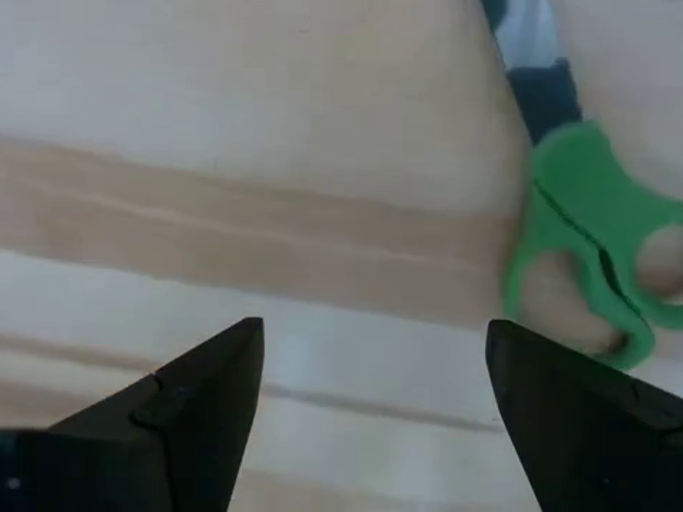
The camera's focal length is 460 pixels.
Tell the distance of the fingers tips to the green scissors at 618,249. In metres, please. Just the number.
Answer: 0.065
